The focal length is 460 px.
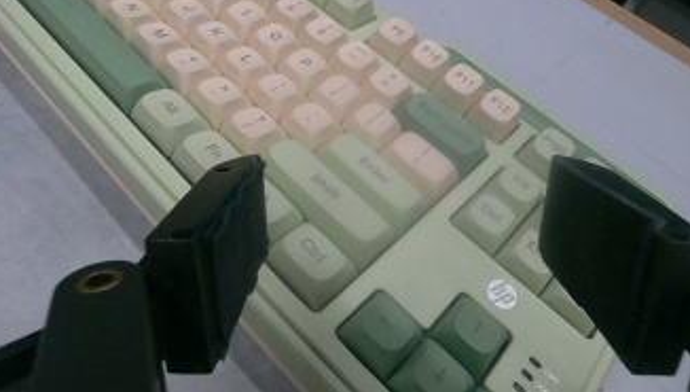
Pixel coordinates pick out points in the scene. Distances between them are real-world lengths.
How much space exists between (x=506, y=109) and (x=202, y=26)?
127 mm

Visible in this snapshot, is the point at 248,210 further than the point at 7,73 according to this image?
No

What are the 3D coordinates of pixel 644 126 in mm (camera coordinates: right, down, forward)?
(186, -43, 274)

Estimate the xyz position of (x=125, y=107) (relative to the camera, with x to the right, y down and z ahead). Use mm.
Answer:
(-75, -31, 160)

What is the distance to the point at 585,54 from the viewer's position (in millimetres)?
311

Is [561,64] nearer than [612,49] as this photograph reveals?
Yes

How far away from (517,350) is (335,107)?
104mm

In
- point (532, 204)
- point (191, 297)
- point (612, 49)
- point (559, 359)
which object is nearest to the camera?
point (191, 297)

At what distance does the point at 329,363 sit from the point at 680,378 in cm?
14.4

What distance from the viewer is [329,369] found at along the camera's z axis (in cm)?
12.5

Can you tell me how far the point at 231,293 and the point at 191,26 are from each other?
14.3 cm

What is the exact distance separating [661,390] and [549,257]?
11.8cm

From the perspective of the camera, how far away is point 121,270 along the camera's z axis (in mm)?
70

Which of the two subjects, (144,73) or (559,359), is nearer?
(559,359)

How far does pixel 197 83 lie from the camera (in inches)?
6.62

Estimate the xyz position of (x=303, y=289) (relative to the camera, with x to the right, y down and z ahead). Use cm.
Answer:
(-1.2, 2.6, 13.3)

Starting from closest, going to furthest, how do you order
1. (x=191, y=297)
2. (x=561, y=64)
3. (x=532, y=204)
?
(x=191, y=297)
(x=532, y=204)
(x=561, y=64)

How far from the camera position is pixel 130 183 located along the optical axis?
15.5 cm

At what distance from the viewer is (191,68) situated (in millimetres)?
168

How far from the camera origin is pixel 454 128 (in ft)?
0.575

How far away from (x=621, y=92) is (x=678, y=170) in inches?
2.61

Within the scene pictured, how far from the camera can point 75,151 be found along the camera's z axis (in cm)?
17.1

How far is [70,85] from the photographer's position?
165mm
